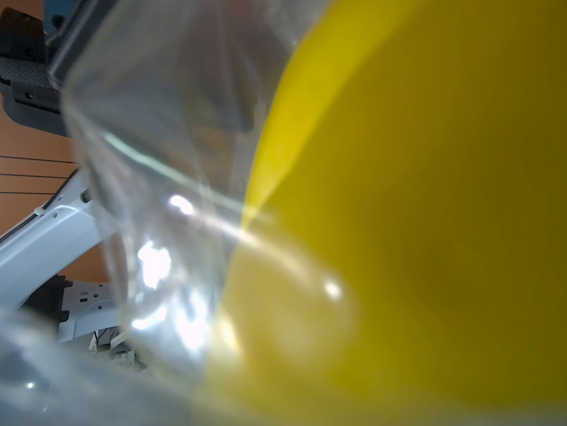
The spot at pixel x=91, y=223 is at a depth of 229 millimetres.
Relative to the camera, the spot at pixel x=1, y=176 sits at a depth of 467 millimetres.
distance from the spot at pixel x=330, y=349 to the spot at pixel x=346, y=343 is roughly 6 millimetres
The camera's distance to the spot at pixel x=41, y=212 comes out to 226 millimetres.
Between the spot at pixel x=74, y=299 and the spot at pixel x=346, y=343, the object deeper in the scene is the spot at pixel x=74, y=299.
The range from the camera to the spot at pixel x=330, y=349 is 81 millimetres.
The 3D distance between the spot at pixel x=74, y=299 and the spot at pixel x=1, y=176 comes to 359 millimetres.
The spot at pixel x=331, y=327 appears at a camera distance of 83 millimetres.
